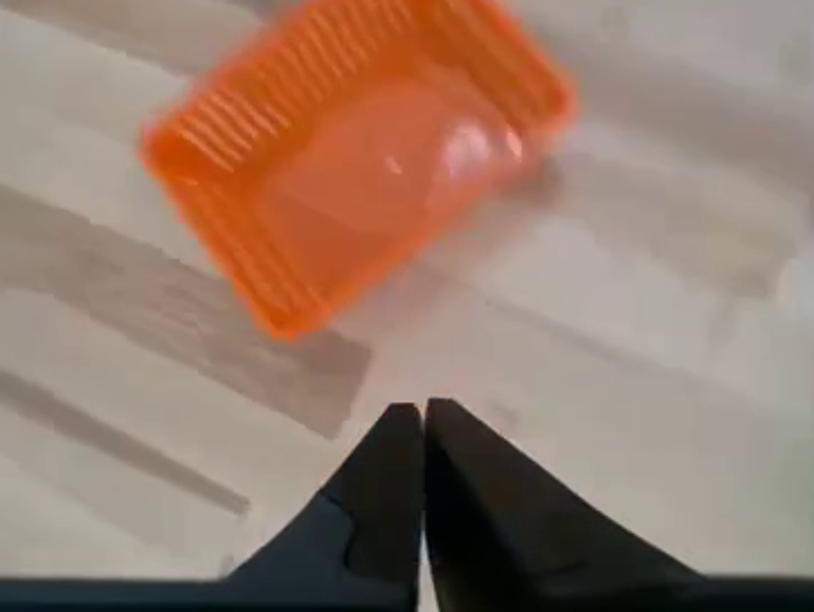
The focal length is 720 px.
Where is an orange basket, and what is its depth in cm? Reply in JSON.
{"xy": [394, 102], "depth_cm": 35.4}
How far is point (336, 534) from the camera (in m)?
0.064
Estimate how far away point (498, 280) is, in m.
0.336
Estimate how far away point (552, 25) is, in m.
0.342
